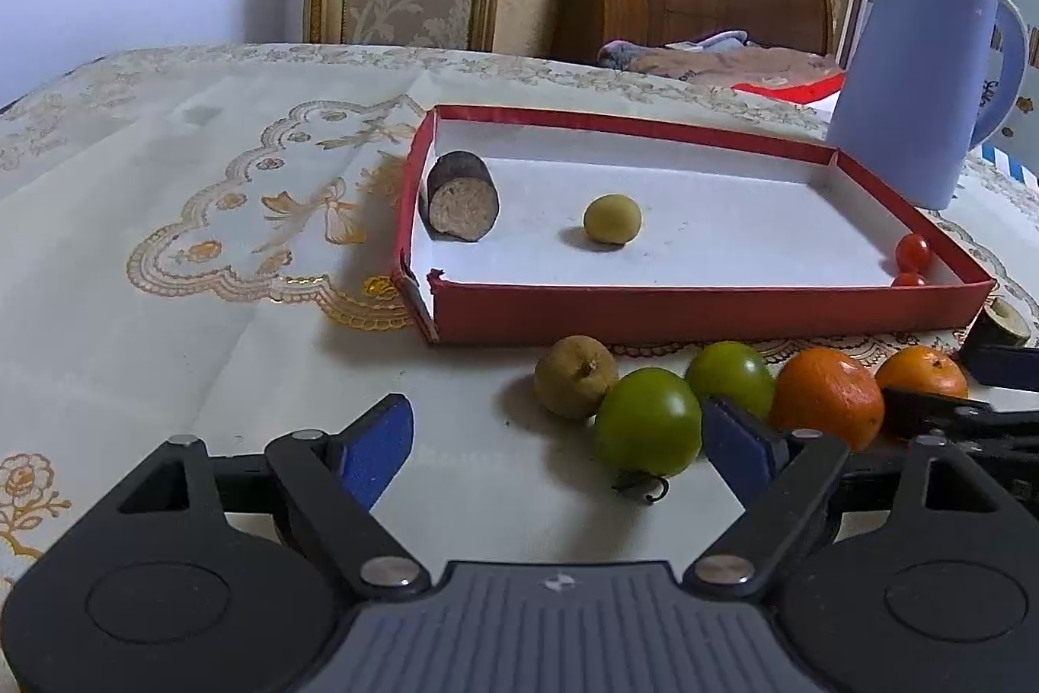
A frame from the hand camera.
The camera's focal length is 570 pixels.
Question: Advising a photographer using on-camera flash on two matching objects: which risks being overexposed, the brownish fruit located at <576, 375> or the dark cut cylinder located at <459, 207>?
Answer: the brownish fruit

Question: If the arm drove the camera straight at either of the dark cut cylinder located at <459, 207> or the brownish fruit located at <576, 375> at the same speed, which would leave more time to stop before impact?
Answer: the dark cut cylinder

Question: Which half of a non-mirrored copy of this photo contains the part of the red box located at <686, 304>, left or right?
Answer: right

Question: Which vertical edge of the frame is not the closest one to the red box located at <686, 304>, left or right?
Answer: left

